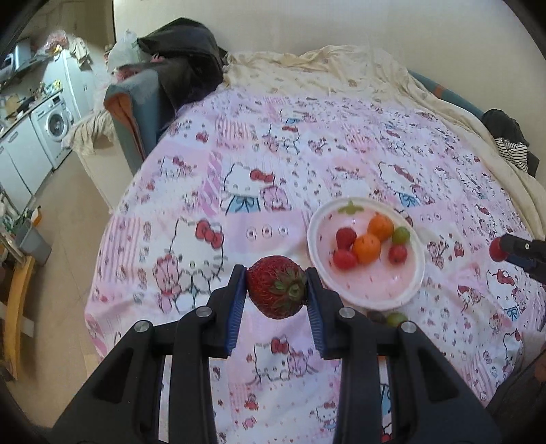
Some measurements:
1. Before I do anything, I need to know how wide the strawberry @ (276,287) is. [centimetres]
3.0 cm.
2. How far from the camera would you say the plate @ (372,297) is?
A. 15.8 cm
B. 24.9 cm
B
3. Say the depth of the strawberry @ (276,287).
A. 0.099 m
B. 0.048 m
A
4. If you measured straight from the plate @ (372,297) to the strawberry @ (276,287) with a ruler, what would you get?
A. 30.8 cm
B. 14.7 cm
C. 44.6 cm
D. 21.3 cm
D
